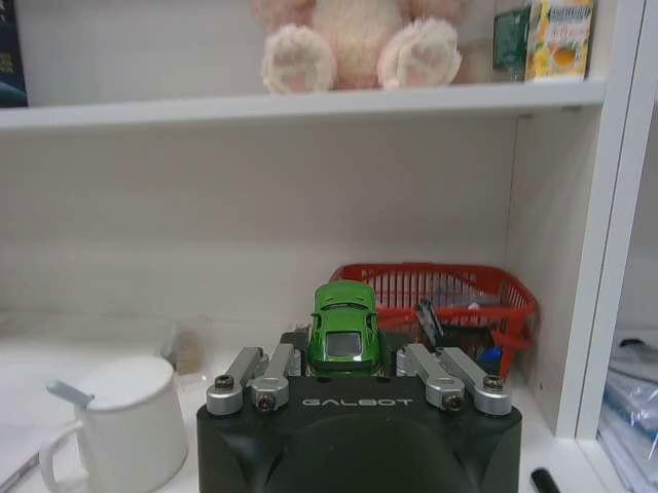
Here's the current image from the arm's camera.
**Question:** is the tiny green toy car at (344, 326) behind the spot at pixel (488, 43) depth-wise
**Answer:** No.

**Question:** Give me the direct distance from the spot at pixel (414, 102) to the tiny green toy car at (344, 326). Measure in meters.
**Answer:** 0.242

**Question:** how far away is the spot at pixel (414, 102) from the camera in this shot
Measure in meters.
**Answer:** 0.348

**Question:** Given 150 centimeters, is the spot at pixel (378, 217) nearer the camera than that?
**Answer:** Yes.

